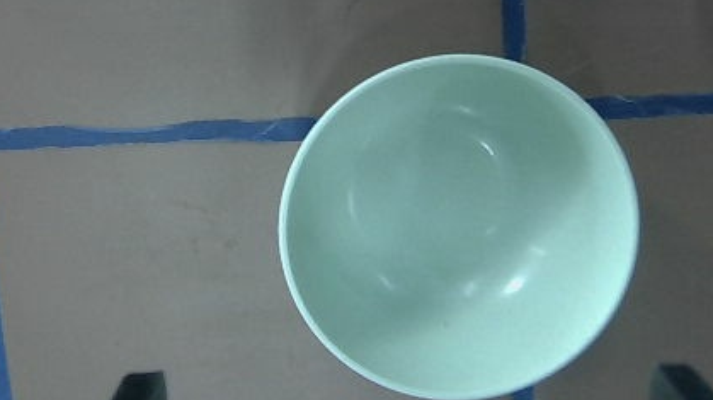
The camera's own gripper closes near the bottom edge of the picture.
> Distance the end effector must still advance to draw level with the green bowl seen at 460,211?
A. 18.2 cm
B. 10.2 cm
A. 18.2 cm
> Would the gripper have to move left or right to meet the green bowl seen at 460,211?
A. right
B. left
A. right
